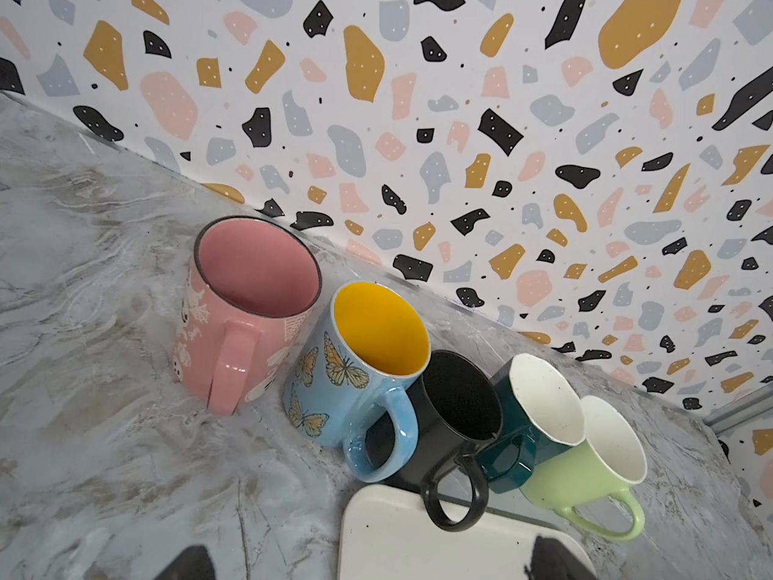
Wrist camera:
depth from camera for the black mug at (452, 394)
Use millimetres. Digits only. Answer: 373
I want to know how far the pink mug at (253, 285) is from the black mug at (452, 394). Use millimetres. Digits only. Answer: 194
